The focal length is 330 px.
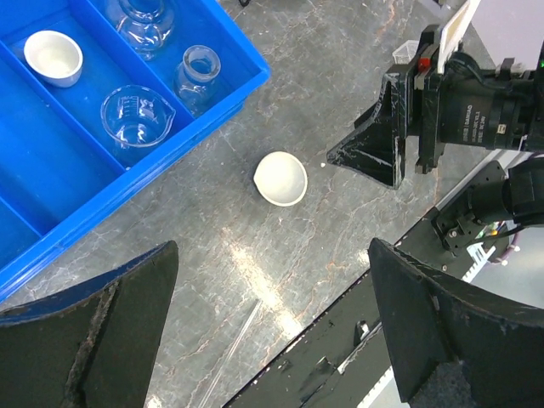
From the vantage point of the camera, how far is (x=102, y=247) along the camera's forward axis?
32.8 cm

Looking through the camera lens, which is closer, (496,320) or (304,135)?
(496,320)

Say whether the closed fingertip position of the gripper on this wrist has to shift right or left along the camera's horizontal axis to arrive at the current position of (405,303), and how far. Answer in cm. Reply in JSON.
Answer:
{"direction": "right", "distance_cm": 4.3}

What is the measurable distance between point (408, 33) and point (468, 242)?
1.175 ft

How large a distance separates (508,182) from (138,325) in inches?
20.82

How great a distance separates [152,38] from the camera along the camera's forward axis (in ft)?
1.087

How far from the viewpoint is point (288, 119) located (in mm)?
435

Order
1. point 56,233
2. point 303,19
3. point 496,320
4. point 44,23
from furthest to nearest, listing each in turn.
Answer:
1. point 303,19
2. point 44,23
3. point 56,233
4. point 496,320

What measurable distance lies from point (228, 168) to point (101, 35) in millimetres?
186

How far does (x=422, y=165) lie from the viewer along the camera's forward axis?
275 mm

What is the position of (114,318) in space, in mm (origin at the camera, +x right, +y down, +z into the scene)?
(-45, 31, 91)

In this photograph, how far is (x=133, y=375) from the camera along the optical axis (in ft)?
0.337

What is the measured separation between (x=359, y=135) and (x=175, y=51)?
0.806 ft

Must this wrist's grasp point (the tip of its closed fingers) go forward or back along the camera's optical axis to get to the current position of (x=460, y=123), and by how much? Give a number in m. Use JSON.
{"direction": "forward", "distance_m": 0.098}

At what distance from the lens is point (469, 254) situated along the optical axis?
52.1 cm

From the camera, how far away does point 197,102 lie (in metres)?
0.342

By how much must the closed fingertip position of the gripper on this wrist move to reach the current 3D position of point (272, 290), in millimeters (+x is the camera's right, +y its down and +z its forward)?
(-3, 80, 240)

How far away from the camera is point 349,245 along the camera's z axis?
441mm

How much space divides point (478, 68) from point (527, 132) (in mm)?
58

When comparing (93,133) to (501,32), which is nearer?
(93,133)

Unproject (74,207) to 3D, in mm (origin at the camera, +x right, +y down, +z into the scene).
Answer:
(-196, 2, 320)

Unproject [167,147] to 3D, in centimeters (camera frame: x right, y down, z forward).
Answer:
(-9.3, -5.0, 28.5)

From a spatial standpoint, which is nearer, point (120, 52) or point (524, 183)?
point (120, 52)

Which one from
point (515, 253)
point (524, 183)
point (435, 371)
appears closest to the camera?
point (435, 371)

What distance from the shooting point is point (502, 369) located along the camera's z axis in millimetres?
62

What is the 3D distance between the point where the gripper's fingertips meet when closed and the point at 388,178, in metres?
0.177

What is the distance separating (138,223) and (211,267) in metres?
0.089
